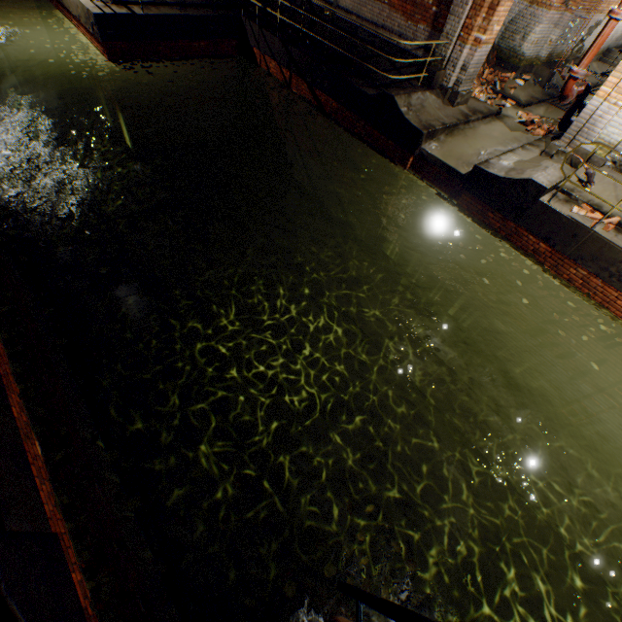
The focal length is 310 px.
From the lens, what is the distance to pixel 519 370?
30.2ft

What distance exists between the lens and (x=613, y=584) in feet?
23.8

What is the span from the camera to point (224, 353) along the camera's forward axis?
9.31 meters

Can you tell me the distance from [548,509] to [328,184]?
12.1m

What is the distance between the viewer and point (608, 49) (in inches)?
645

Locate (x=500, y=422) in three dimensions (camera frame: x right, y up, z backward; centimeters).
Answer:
(547, -322, -899)

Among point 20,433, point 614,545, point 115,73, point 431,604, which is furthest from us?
point 115,73

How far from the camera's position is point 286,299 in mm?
10906

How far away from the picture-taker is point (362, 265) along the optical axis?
11562 millimetres

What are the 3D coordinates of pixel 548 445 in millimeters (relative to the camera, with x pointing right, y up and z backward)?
(6602, -3740, -8641)

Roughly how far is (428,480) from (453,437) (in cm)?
142

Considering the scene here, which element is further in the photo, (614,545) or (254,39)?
(254,39)

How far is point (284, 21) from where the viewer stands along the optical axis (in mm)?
11594

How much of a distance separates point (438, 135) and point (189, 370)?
380 inches

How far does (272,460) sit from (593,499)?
833 cm

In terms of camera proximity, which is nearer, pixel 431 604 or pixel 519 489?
pixel 431 604

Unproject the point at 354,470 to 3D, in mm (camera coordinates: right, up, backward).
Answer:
(1116, -4125, -8023)

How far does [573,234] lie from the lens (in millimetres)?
6734

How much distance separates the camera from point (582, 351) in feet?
25.2

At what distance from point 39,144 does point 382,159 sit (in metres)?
13.3

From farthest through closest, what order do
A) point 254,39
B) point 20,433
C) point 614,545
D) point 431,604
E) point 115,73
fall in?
point 254,39 → point 115,73 → point 614,545 → point 431,604 → point 20,433

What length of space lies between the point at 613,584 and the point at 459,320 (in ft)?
23.2

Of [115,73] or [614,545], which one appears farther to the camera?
[115,73]
